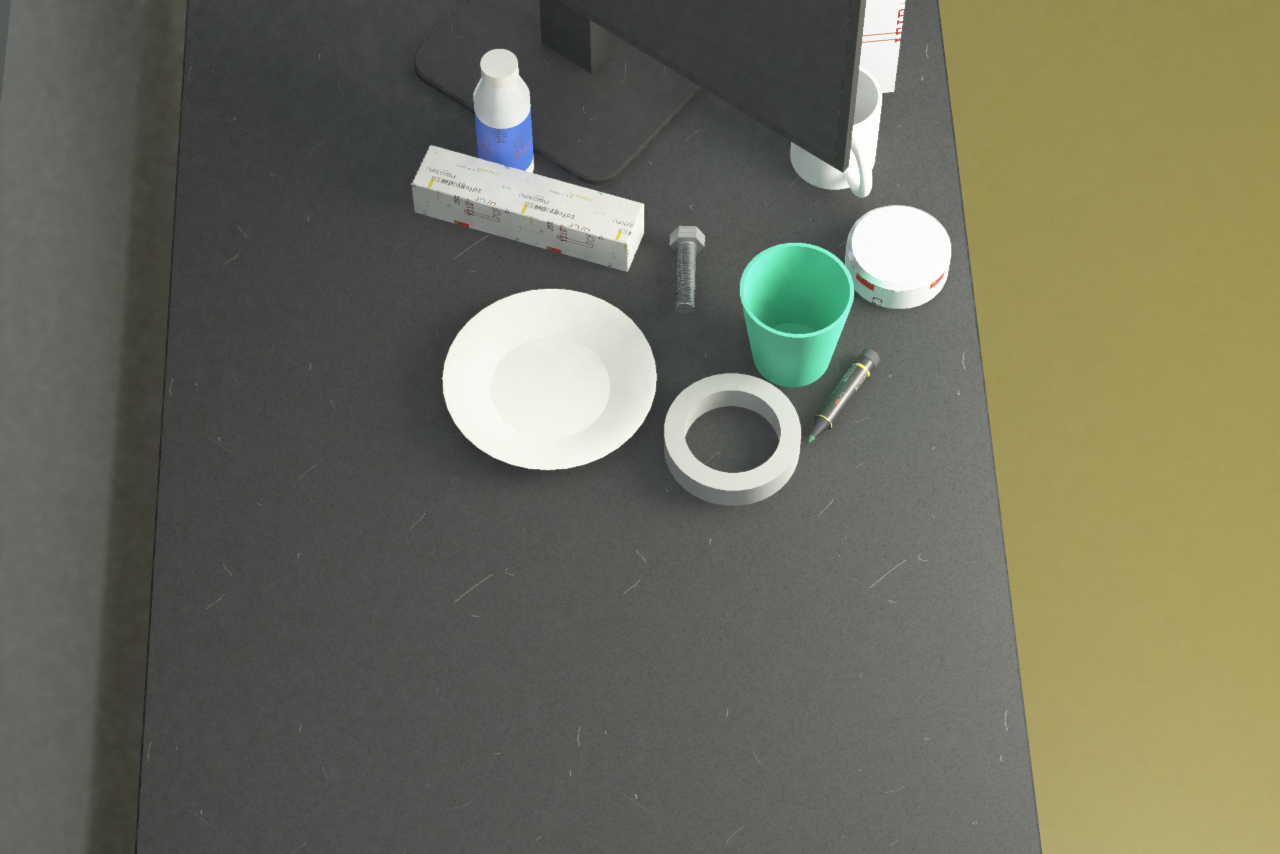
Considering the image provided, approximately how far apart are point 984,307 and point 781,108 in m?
0.995

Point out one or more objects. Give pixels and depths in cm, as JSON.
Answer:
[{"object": "bottle", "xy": [503, 112], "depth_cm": 221.9}, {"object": "box", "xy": [528, 208], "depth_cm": 224.2}]

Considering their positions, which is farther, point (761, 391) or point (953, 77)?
point (953, 77)

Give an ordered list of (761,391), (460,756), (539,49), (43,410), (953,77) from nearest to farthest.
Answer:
(43,410)
(460,756)
(761,391)
(539,49)
(953,77)

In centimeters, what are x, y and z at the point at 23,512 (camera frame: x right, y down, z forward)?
(-41.2, 5.7, 183.1)

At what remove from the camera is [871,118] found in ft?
7.345

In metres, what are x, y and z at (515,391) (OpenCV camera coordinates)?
(-0.100, -0.028, 2.195)

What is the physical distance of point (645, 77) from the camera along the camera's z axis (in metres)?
2.352

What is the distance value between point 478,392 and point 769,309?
9.58 inches

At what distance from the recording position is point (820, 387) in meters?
2.201

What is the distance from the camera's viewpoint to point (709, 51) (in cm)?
218.9

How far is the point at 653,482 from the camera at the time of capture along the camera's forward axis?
2.156 metres

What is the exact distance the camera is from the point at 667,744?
2039mm

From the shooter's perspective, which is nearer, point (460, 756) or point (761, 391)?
point (460, 756)

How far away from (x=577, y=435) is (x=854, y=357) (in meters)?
0.236

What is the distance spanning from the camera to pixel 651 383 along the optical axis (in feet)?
7.155

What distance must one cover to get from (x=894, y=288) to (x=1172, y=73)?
1.217m

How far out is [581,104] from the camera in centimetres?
233.7
